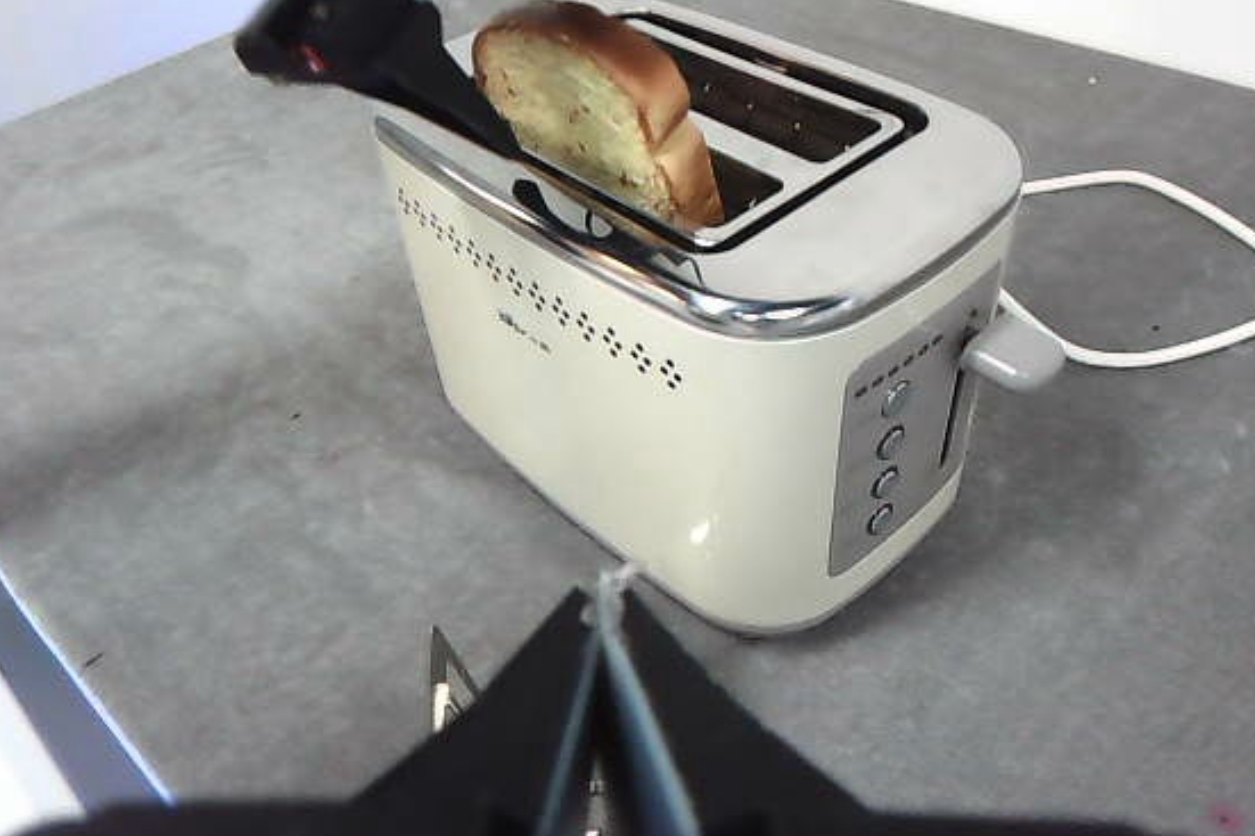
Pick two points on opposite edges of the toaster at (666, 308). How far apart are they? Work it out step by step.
Actual span: about 22.4 cm
Edge pixels: (530, 484), (855, 67)
Span in the image = sqrt((855 - 530)^2 + (484 - 67)^2) = 529 px
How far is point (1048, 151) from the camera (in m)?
0.676
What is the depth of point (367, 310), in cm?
61.3
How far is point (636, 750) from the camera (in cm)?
9.7
